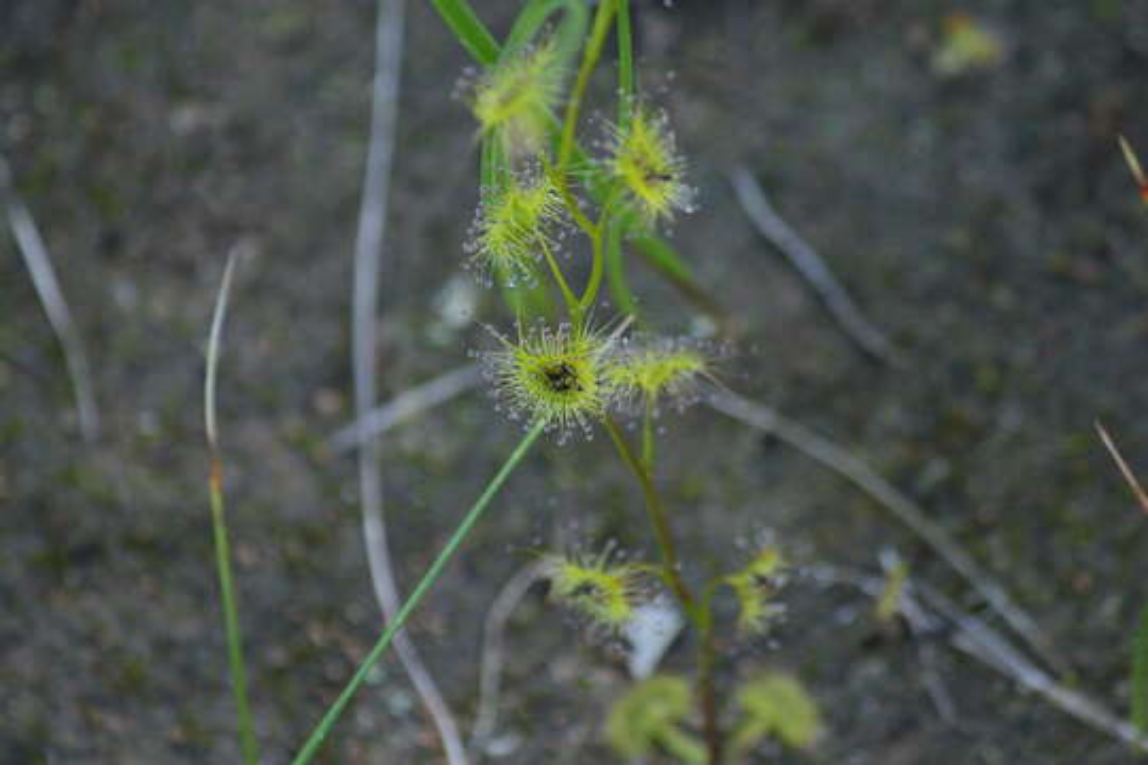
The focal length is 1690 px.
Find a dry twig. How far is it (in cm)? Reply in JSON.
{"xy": [498, 651], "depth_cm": 15.0}
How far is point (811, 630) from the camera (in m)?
0.150
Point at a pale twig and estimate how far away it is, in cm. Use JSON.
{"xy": [896, 506], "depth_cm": 15.3}
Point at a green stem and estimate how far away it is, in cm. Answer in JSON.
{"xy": [655, 521], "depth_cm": 12.0}
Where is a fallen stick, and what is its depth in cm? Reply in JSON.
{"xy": [993, 651], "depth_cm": 14.6}
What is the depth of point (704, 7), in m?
0.175
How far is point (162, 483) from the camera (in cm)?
16.0
